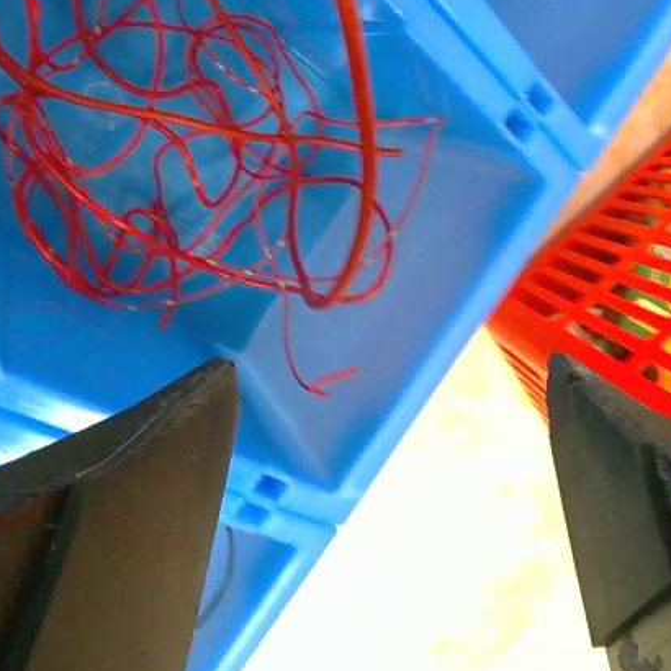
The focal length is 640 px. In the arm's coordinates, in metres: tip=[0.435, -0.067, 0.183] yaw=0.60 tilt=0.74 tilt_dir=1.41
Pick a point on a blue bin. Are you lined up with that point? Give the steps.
Blue bin: at (51, 321)
Spot straight below the gripper: (197, 226)
Gap right in the picture ≈ -0.064 m
Gap up in the picture ≈ -0.008 m
Picture right, in the arm's axes = (cos(yaw), sin(yaw)) = (cos(0.60), sin(0.60)) = (0.825, 0.565)
Picture up, in the arm's axes = (-sin(yaw), cos(yaw)) = (-0.565, 0.825)
Move = gap right × picture right + gap up × picture up = -0.064 × (0.825, 0.565) + (-0.008) × (-0.565, 0.825) = (-0.048, -0.043) m
Target = tip + move = (0.435, -0.067) + (-0.048, -0.043) = (0.387, -0.110) m
Distance to move = √((-0.048)² + (-0.043)²) = 0.064 m
Lined up (within 0.02 m)? 0.064 ≥ 0.02, so no
